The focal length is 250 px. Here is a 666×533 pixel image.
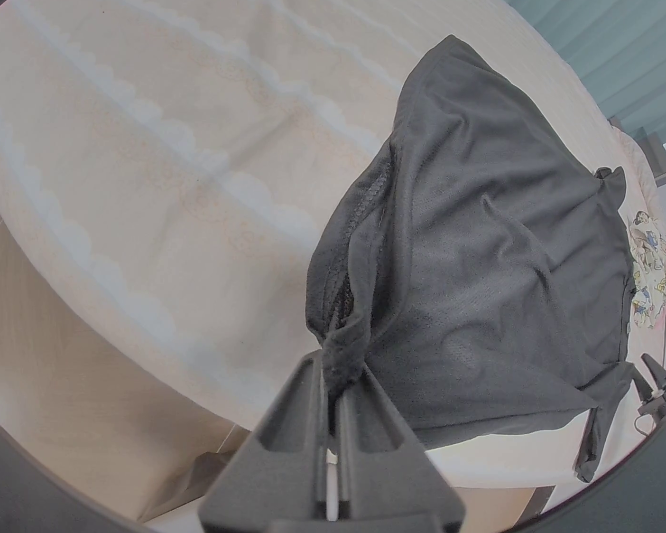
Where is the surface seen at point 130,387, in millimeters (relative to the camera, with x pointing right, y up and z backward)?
(-93, -60, -91)

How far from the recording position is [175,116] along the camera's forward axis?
4.30 inches

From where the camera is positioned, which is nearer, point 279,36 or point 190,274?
point 190,274

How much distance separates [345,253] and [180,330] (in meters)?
0.087

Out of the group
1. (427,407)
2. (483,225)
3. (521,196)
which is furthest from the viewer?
(521,196)

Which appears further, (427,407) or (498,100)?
(498,100)

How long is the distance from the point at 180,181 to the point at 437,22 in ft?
1.263

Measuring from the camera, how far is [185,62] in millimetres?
113

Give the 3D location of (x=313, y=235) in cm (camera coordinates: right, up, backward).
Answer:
(-1.0, 1.6, -12.7)

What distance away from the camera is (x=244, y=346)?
4.33 inches

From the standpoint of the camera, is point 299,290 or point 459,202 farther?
point 459,202

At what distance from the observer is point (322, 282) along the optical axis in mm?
120

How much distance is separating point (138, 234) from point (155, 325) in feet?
0.145

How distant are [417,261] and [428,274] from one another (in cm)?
1.0

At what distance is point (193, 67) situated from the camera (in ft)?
0.376

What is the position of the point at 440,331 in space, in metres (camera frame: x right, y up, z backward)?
(0.062, -0.039, -0.136)

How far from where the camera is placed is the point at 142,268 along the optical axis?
99 mm

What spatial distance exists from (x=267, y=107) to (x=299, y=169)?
0.156 feet

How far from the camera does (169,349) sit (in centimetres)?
9.9

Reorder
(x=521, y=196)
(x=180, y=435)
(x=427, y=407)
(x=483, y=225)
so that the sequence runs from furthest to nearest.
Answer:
(x=521, y=196), (x=483, y=225), (x=427, y=407), (x=180, y=435)

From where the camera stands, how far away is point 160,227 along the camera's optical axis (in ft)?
0.338

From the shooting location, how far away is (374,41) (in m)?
0.169

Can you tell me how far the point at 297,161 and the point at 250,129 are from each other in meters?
0.034
